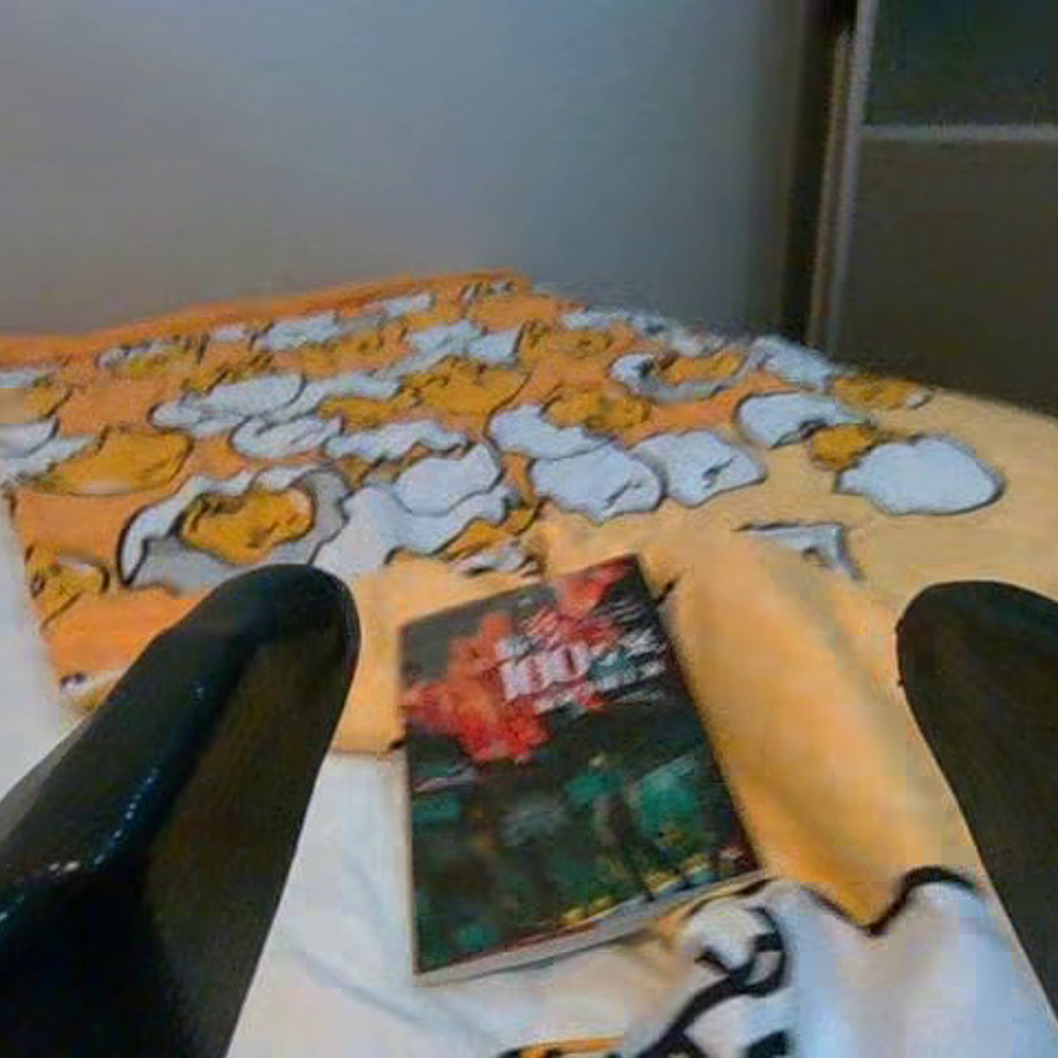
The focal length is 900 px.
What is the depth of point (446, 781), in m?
0.402
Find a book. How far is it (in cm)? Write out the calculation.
Pixel: (576, 814)
Opposite edges: (411, 811), (699, 722)
Span in the image = √((699 - 411)² + (811 - 722)²) = 301 px
Real span ≈ 13.2 cm
Distance = focal length × real span / span in the image = 900 × 13.2 / 301 = 39.5 cm
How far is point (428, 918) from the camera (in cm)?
35.4
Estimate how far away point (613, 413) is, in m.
0.823
